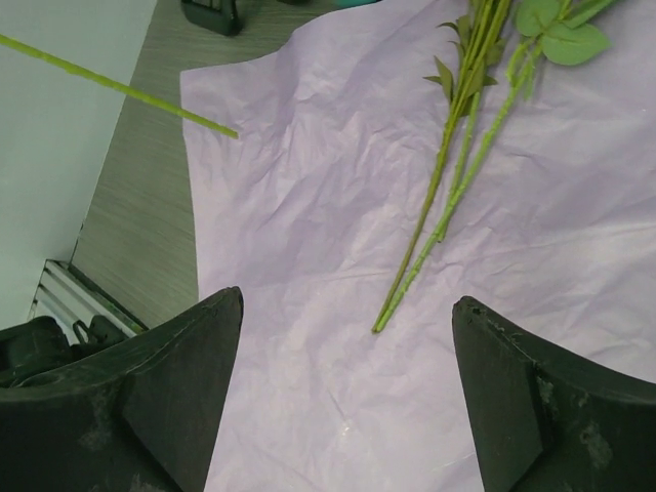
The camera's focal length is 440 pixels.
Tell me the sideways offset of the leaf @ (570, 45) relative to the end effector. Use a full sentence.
The horizontal offset in the image from the tool tip to the leaf @ (570, 45) is 15.8 cm to the right.
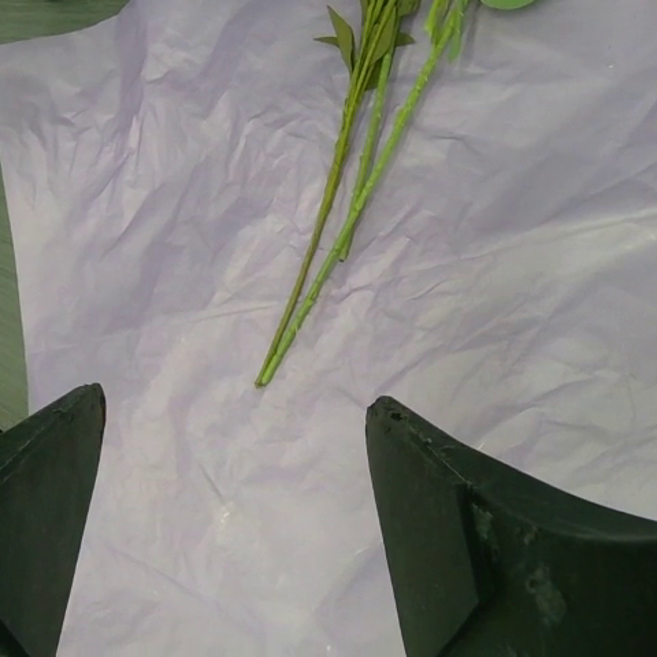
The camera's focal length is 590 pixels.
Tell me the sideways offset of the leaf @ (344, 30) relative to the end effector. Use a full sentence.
The horizontal offset in the image from the tool tip to the leaf @ (344, 30) is 6.5 cm to the right.
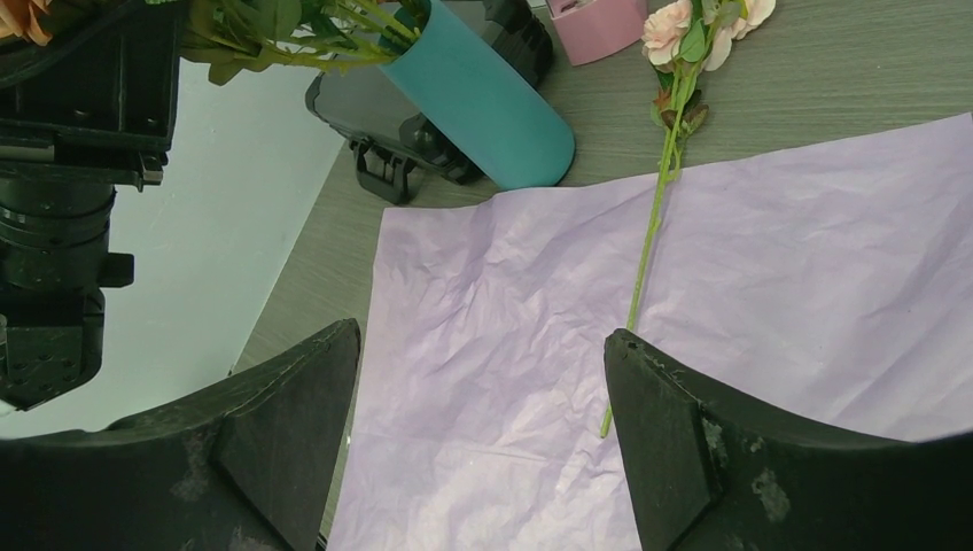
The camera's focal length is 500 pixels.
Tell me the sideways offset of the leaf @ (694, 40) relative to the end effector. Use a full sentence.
The horizontal offset in the image from the tool tip to the leaf @ (694, 40) is 18.9 cm to the right.
